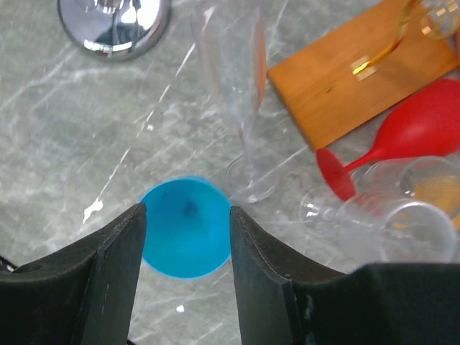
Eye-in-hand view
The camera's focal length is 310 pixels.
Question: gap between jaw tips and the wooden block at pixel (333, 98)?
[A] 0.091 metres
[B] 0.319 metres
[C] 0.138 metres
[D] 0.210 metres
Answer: [B]

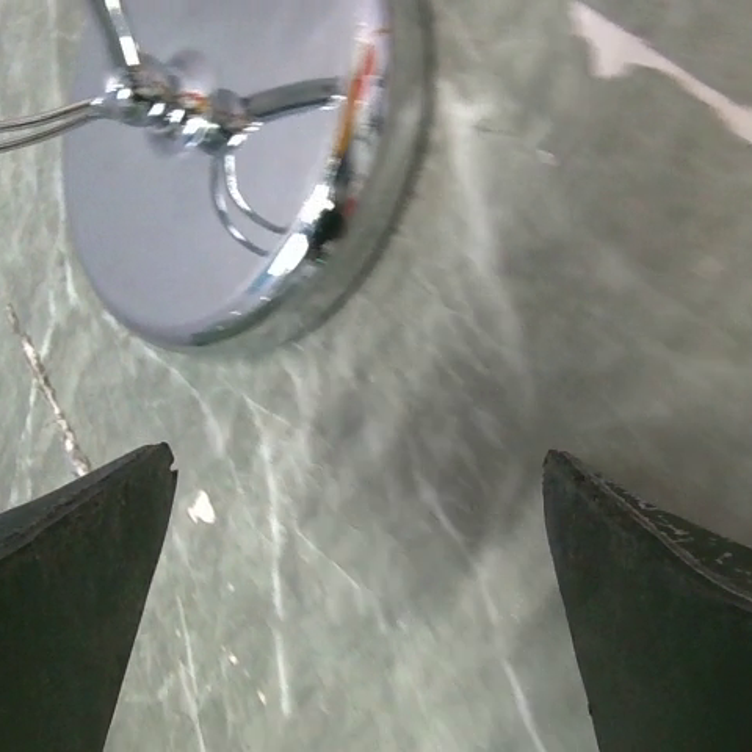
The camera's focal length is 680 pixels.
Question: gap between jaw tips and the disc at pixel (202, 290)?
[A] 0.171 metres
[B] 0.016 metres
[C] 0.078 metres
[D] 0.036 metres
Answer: [C]

